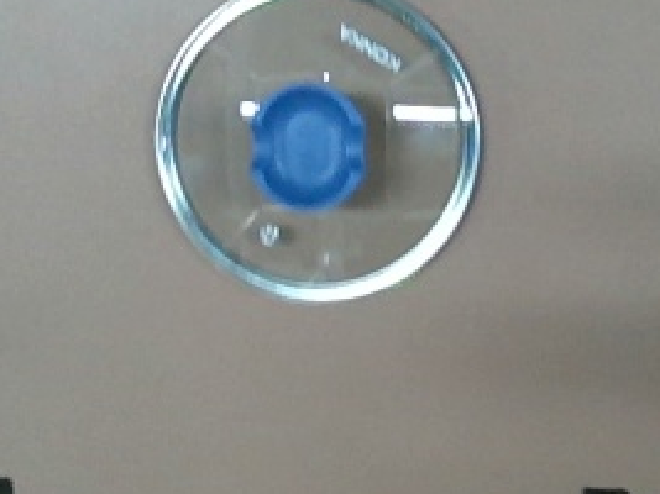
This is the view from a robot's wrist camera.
Operator: Measure the width of the blue knob at (310, 132) from the image. Measure in inches.
Robot: 2.1
Operator: How far away from the viewer does the blue knob at (310, 132) sit? Measure in inches.
Robot: 18.3
